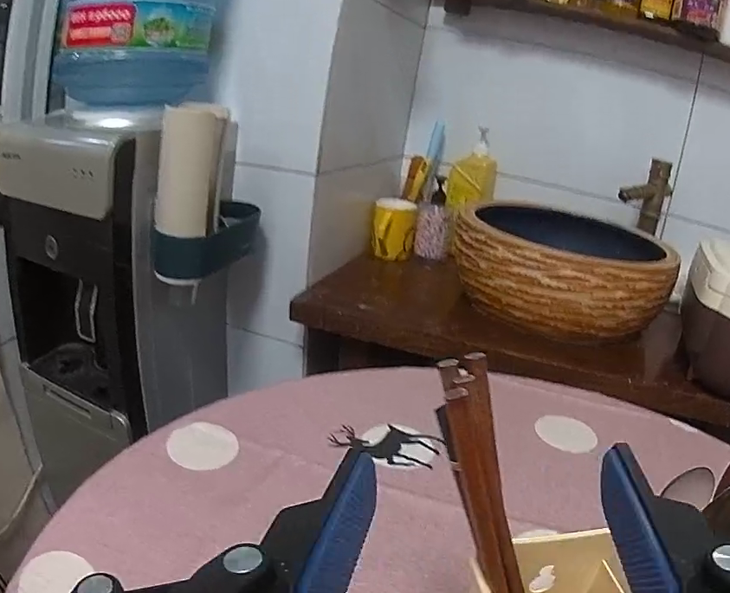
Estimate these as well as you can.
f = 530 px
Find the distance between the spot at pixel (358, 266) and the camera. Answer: 1.001 m
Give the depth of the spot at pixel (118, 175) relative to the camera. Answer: 0.627 m
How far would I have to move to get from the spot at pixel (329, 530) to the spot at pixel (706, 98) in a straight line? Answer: 1.137 m
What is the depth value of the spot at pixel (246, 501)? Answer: 0.417 m
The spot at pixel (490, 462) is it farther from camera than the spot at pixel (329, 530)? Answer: yes
